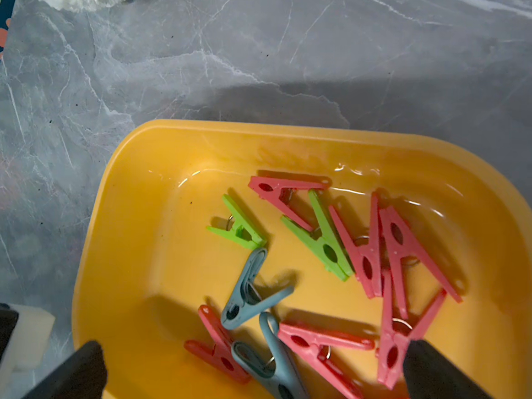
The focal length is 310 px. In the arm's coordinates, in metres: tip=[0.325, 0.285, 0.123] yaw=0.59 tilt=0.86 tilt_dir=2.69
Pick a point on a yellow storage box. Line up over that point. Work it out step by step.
Yellow storage box: at (136, 208)
Spot straight below the gripper: (338, 314)
Offset right in the picture: about -0.143 m
Offset up in the picture: about 0.065 m
Picture right, in the arm's axes = (cos(yaw), sin(yaw)) = (cos(0.59), sin(0.59)) = (0.831, 0.556)
Picture up, in the arm's axes = (-sin(yaw), cos(yaw)) = (-0.556, 0.831)
Move = offset right * picture right + offset up * picture up = -0.143 * (0.831, 0.556) + 0.065 * (-0.556, 0.831) = (-0.155, -0.025) m
Goal = tip + move = (0.325, 0.285) + (-0.155, -0.025) = (0.170, 0.260) m
Distance to move = sqrt((-0.155)^2 + (-0.025)^2) = 0.157 m
Lined up already (within 0.02 m)? 0.157 >= 0.02, so no
